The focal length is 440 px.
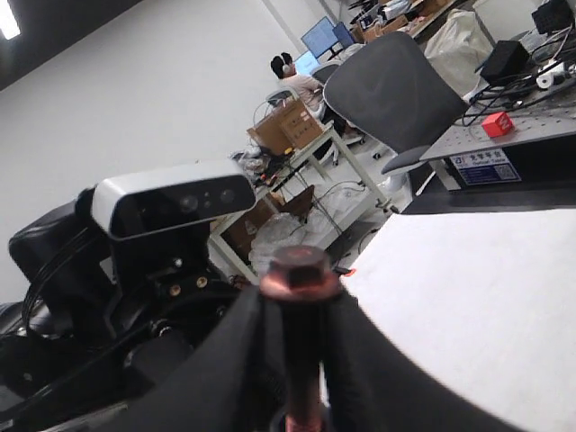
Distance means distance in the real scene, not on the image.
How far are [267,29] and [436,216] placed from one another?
12.445 feet

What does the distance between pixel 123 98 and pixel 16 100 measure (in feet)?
2.598

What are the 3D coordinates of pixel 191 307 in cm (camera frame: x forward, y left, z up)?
(24.6, 5.5, -6.1)

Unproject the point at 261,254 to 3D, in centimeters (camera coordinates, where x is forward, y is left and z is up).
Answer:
(272.0, 18.2, -35.3)

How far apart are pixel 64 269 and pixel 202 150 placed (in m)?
3.761

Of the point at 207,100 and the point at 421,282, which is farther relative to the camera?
the point at 207,100

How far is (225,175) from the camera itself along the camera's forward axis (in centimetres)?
25.5

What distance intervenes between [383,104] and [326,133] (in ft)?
2.934

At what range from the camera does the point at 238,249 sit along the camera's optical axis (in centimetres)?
274.5

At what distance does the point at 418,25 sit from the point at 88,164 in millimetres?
2894

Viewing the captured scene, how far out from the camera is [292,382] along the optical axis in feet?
0.359

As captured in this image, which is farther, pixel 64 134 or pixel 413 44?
pixel 64 134

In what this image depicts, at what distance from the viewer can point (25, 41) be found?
11.564 feet

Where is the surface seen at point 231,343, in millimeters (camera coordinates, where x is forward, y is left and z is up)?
(91, 12, -30)

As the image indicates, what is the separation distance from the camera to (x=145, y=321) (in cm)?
23.6

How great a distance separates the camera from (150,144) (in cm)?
379.2

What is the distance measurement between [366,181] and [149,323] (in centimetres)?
257.2

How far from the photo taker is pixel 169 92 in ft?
12.656

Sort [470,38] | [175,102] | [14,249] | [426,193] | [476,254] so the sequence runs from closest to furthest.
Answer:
[14,249] < [476,254] < [426,193] < [470,38] < [175,102]

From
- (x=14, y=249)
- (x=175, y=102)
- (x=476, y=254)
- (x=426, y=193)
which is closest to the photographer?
(x=14, y=249)

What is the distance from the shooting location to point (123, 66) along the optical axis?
375.8 cm

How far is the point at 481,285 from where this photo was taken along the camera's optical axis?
54.9 centimetres
